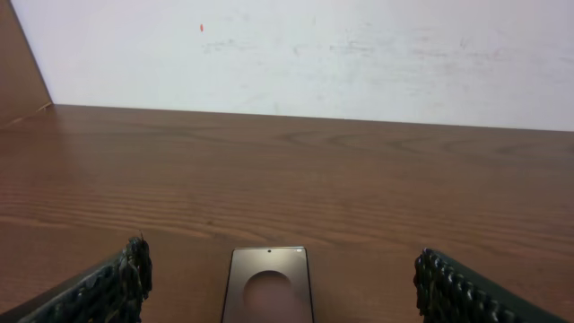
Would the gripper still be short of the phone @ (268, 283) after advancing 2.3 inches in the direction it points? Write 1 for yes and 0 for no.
1
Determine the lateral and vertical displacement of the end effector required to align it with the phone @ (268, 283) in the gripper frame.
Go 0.7 inches left and 6.0 inches down.
